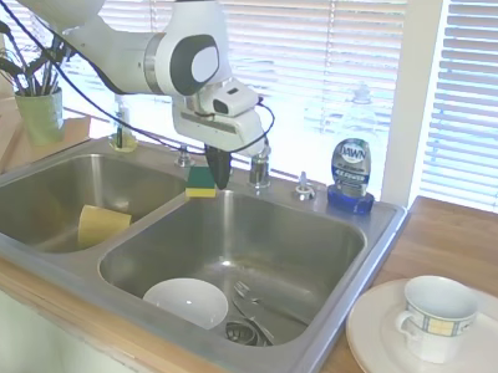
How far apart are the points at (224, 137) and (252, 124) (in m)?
0.061
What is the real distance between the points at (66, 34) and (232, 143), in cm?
31.9
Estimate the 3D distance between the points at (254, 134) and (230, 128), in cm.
4.2
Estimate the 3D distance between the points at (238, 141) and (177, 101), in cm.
15.3
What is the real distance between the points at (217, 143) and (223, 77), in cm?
11.9
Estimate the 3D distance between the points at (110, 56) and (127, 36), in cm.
4.1
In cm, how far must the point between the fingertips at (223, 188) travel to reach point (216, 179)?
2.7
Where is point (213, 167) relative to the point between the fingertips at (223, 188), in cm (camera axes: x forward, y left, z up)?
-2.7, 1.9, 3.9
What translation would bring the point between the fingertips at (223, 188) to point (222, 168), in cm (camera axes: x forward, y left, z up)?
-4.3, 0.4, 3.6
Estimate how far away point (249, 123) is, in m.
0.778
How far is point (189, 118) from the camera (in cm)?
87.7
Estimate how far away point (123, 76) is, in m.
0.725
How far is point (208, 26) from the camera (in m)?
0.727
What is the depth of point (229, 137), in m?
0.812
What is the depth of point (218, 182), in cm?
90.6
